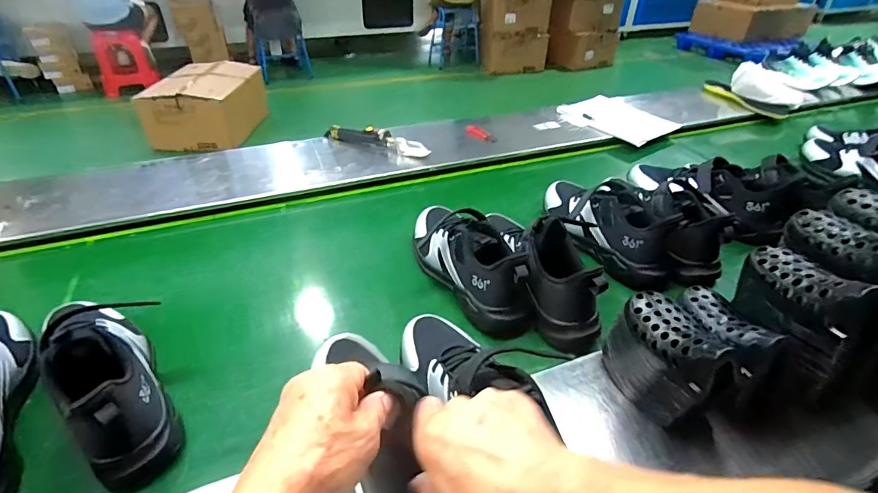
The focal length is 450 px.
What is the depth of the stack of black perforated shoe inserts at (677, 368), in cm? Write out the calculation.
Edges: (629, 298), (732, 380)
True span parallel to the image plane ≈ 14.0 cm
Span in the image = sqrt((732 - 629)^2 + (380 - 298)^2) = 132 px
Depth = focal length * true span / span in the image = 450 * 14.0 / 132 = 47.7 cm
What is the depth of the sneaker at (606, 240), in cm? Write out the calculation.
Edges: (543, 196), (674, 276)
True span parallel to the image plane ≈ 26.8 cm
Span in the image = sqrt((674 - 543)^2 + (276 - 196)^2) = 153 px
Depth = focal length * true span / span in the image = 450 * 26.8 / 153 = 78.8 cm
